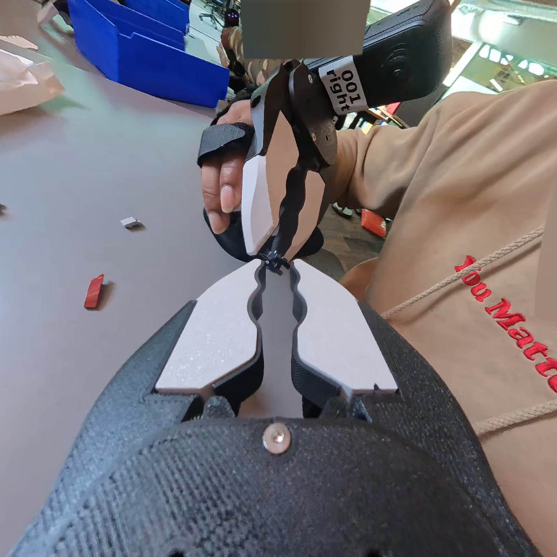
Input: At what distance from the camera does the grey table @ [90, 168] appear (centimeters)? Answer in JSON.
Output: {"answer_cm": 28.3}
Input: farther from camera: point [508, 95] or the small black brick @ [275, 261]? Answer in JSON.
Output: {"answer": "point [508, 95]"}
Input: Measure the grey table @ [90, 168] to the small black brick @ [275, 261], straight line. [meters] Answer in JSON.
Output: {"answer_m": 0.294}
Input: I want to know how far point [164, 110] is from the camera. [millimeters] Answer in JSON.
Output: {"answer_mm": 463}
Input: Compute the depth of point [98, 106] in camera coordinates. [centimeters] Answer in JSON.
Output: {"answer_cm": 37.3}
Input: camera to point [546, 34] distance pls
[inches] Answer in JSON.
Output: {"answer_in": 129.4}
